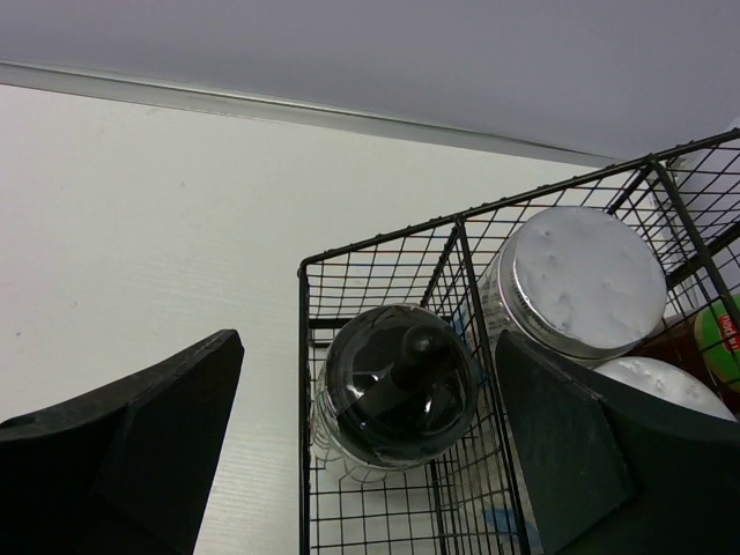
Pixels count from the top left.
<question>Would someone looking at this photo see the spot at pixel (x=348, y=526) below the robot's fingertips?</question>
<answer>Yes.</answer>
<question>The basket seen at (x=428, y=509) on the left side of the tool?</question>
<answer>no</answer>
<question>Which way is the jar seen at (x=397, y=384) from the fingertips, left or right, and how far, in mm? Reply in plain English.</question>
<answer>To line the gripper up with the jar seen at (x=397, y=384), it needs to move 11mm right.</answer>
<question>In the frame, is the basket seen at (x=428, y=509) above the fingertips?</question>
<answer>No.</answer>
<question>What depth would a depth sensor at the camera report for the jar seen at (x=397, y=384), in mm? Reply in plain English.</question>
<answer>The depth of the jar seen at (x=397, y=384) is 168mm.</answer>
